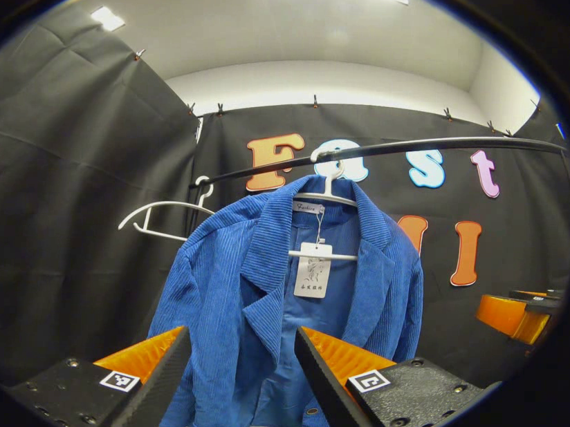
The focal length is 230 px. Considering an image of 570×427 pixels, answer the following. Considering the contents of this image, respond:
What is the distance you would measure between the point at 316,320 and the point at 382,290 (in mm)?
117

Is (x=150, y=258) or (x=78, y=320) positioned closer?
(x=78, y=320)

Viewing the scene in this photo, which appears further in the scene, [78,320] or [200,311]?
[78,320]

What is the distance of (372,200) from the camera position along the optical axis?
0.843 m

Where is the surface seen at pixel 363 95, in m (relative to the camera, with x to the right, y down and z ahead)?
(0.727, -1.149, 1.570)

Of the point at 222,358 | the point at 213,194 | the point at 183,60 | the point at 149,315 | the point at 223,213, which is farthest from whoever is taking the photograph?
the point at 183,60

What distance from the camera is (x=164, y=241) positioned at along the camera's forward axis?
85.6cm

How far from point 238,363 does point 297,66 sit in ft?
8.136

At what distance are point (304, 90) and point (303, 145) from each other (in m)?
1.113

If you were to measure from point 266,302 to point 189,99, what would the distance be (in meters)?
2.344

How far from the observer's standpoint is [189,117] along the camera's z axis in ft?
3.359

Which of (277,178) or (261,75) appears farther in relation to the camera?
(261,75)

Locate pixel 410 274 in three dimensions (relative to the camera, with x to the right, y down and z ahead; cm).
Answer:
(20.6, 10.5, 30.2)

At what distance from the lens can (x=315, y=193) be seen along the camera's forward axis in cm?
32.1

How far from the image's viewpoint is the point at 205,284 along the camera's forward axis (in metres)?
0.265

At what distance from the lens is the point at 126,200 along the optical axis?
652 mm

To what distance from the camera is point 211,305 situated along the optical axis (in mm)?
237

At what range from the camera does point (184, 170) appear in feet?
3.287

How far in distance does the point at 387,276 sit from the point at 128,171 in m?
0.857

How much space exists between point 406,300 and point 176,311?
339 millimetres

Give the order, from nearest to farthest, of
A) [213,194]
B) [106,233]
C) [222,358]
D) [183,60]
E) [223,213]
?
[222,358] → [223,213] → [106,233] → [213,194] → [183,60]

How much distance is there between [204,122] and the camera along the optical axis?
45.08 inches

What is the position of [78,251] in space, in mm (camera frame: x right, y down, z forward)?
(-604, 125, 431)
